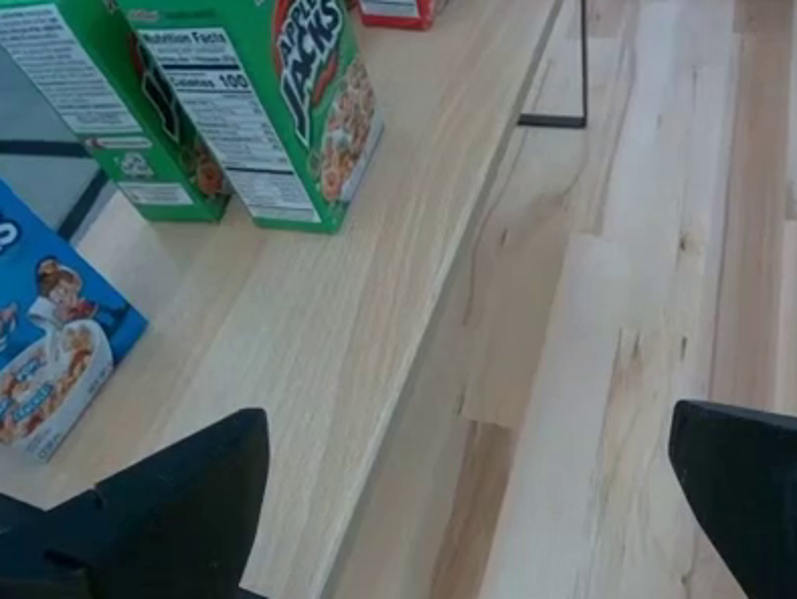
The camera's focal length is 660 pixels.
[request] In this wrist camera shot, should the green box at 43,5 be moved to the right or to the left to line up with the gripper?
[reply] Right
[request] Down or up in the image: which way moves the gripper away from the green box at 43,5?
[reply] Down
